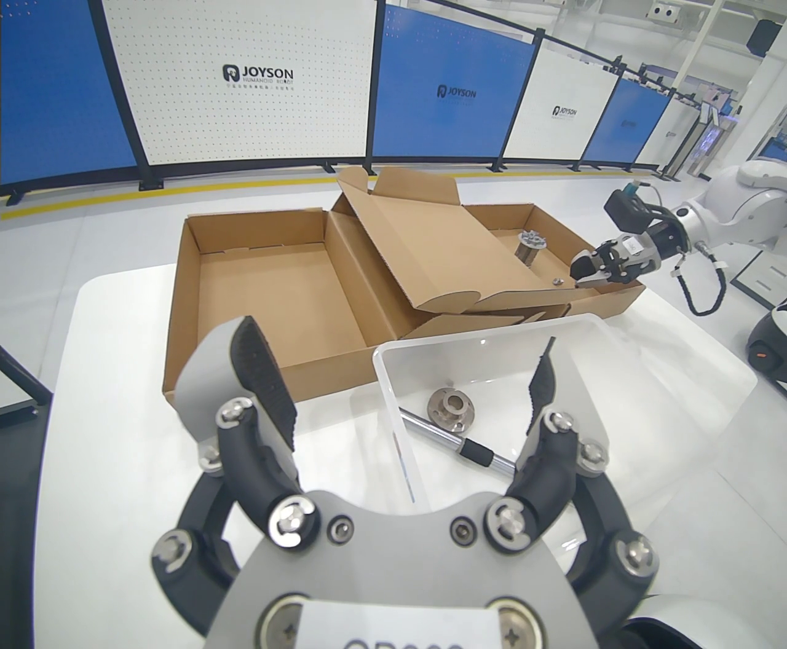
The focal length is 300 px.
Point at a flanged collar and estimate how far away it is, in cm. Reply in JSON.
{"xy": [450, 406], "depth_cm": 34.6}
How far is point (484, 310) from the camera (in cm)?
35.0
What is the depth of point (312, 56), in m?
1.496
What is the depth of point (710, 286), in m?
2.016
